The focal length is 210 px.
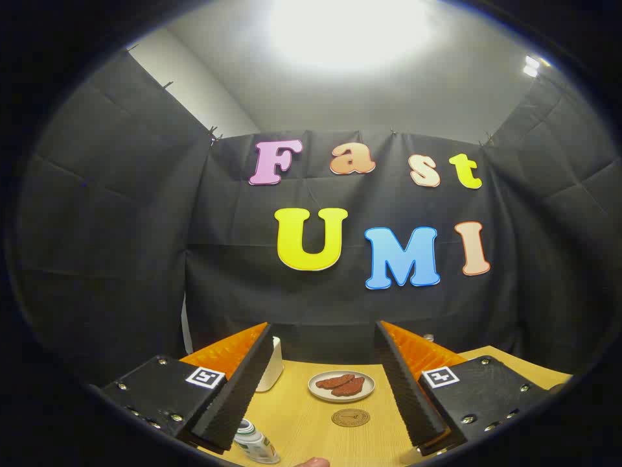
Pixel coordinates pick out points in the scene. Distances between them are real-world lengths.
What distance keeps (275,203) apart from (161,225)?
53.1 cm

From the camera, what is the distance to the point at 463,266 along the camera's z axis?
2.454 ft

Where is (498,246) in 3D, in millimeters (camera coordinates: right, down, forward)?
(919, 63, 742)

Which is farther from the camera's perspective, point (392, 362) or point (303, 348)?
point (303, 348)

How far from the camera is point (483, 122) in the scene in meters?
1.397

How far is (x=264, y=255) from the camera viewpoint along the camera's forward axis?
2.786 feet

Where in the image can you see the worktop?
[297,421]

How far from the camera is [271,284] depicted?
815 millimetres

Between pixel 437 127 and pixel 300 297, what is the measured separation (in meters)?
2.299

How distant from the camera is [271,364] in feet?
1.608

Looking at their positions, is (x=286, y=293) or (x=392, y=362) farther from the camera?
(x=286, y=293)

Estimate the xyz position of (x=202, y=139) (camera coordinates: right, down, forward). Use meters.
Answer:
(-0.633, -0.620, 0.989)

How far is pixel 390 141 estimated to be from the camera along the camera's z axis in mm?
1013

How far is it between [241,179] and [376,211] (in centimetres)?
66.8

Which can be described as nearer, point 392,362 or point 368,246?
point 392,362

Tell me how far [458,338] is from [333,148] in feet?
4.001

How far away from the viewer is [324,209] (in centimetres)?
89.5

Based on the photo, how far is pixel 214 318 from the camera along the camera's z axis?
31.06 inches
